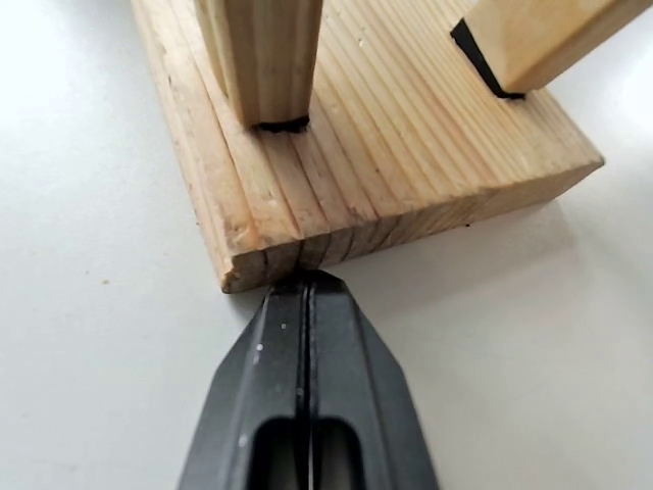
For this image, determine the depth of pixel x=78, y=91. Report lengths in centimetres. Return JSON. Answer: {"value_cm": 10.8}
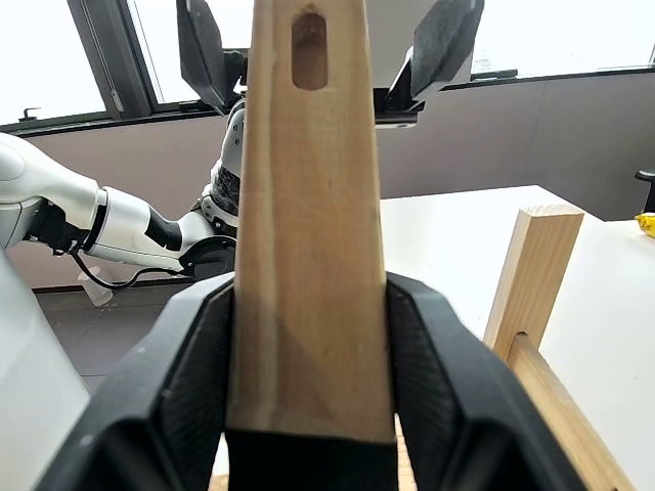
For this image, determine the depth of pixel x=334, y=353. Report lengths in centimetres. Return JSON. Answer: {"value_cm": 7.9}
